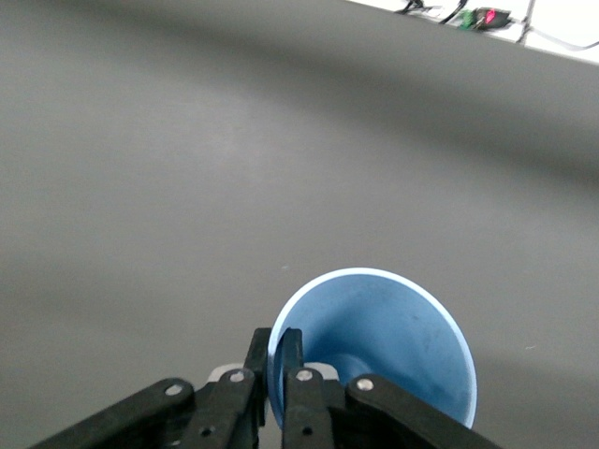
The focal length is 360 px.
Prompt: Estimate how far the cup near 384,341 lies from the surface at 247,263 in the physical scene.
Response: I'd say 45.7 cm.

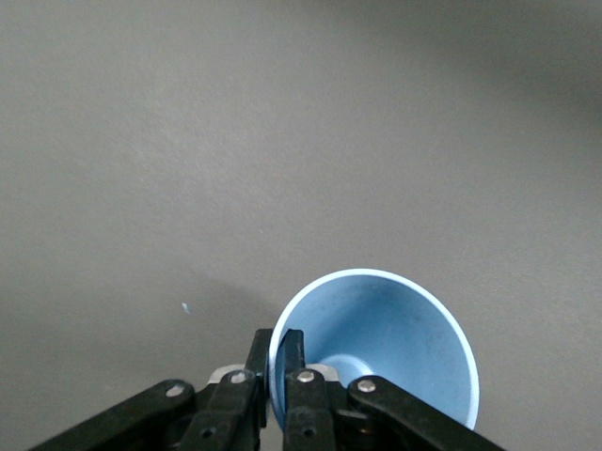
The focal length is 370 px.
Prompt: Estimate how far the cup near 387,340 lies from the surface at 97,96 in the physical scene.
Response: I'd say 29.8 cm.

